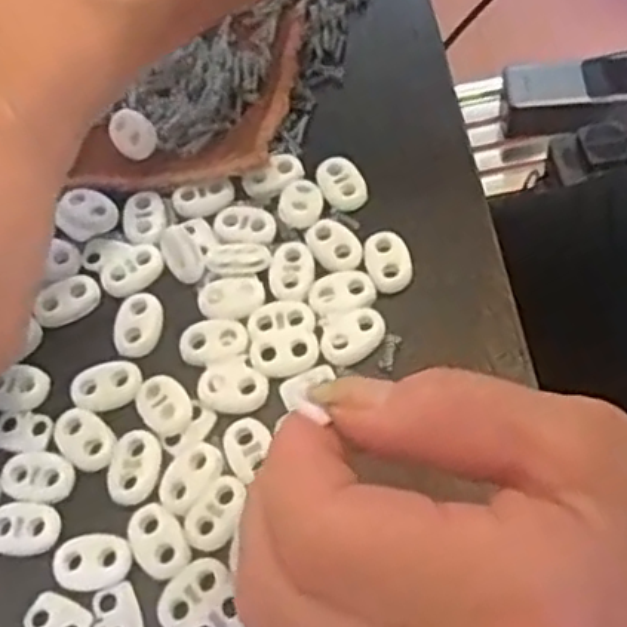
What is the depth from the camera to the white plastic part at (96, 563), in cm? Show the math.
Edges: (52, 562), (132, 562)
Actual size across the view ≈ 2.3 cm
Size in the image = 132 - 52 = 80 px
Focal length ≈ 880 px
Distance = focal length · actual size / size in the image = 880 · 2.3 / 80 = 25.3 cm
